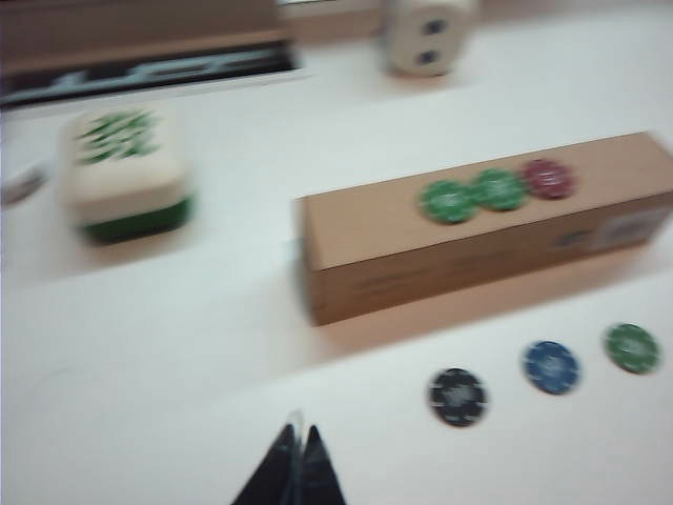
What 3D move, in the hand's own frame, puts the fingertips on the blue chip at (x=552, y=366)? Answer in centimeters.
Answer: The fingertips will meet the blue chip at (x=552, y=366) after a gripper-frame move of 15.1 cm right, 15.0 cm down and 18.9 cm forward.
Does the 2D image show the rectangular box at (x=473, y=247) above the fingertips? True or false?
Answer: True.
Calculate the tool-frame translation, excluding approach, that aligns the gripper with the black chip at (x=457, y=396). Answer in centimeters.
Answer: To center the black chip at (x=457, y=396) on the tool axis, the gripper moves 8.2 cm right and 15.7 cm down.
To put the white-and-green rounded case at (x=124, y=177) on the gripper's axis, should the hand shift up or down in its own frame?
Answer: Go down.
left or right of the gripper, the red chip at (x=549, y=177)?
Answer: That's right.
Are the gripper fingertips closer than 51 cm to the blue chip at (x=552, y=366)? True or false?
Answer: true
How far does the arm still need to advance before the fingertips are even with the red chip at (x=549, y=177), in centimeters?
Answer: Around 26.5 cm forward.
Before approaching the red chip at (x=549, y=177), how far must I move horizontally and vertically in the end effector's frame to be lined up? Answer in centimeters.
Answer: The sideways and vertical offset from the gripper's axis to the red chip at (x=549, y=177) is 15.3 cm right and 3.9 cm down.
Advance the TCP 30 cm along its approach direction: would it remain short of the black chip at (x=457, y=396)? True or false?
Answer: false
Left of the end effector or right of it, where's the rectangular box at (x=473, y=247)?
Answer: The rectangular box at (x=473, y=247)? right.
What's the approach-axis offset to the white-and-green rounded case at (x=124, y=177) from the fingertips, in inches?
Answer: The white-and-green rounded case at (x=124, y=177): 10.3 in.
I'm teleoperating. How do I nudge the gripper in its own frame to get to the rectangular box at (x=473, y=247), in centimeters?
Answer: Shift 9.5 cm right, 7.5 cm down and 22.3 cm forward.
